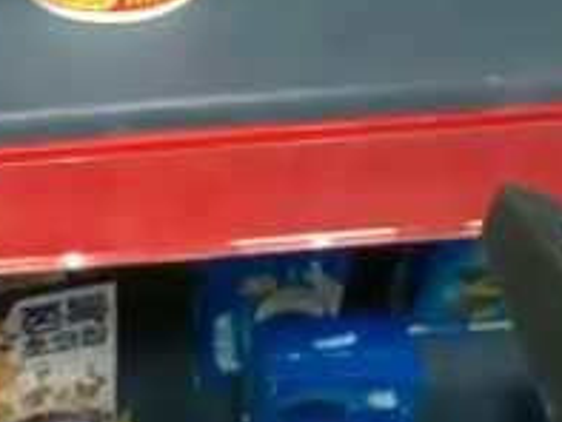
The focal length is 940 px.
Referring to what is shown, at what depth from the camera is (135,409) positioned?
69.8cm

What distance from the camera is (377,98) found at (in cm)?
31.2

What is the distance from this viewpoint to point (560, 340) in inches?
4.59

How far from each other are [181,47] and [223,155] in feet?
0.158

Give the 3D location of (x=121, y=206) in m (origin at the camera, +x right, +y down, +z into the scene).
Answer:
(-0.050, -0.001, 0.289)

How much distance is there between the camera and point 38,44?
310mm

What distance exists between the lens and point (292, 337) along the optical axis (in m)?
0.599

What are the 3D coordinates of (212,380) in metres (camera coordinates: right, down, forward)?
(-0.053, 0.129, 0.710)

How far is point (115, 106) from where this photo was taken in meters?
0.290

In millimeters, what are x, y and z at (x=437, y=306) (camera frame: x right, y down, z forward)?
(112, 73, 745)

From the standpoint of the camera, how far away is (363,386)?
1.941 ft

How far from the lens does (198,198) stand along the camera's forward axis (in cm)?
29.5

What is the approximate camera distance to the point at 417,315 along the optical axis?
2.467 ft

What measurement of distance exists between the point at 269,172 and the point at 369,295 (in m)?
0.466

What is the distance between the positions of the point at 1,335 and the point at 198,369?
7.28 inches
